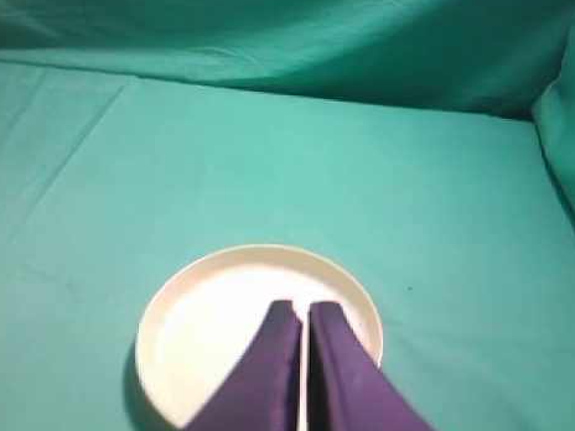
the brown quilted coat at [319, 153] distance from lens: no brown quilted coat in this image
the point at [440, 41] depth estimate: 713 millimetres
the point at [534, 216] camera distance: 607 millimetres
